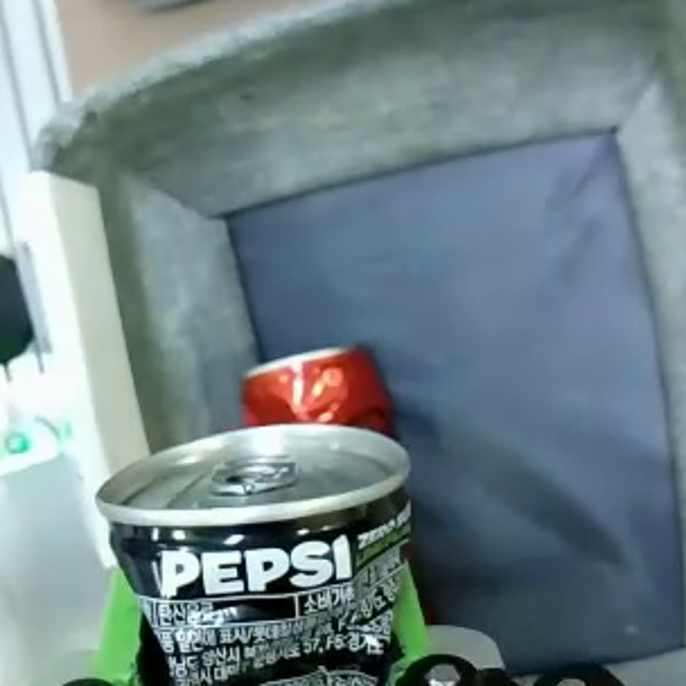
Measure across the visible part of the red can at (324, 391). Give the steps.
True size ~ 5.3 cm
Edge pixels: (242, 391), (387, 391)
Apparent size = 387 - 242 = 145 px
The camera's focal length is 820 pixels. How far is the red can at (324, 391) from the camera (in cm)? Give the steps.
Distance = focal length * true size / apparent size = 820 * 5.3 / 145 = 30.0 cm
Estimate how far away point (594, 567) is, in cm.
30.8
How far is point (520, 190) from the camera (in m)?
0.30
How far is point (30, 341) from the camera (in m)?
0.55
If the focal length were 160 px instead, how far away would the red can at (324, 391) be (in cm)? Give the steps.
Distance = focal length * true size / apparent size = 160 * 5.3 / 145 = 5.8 cm
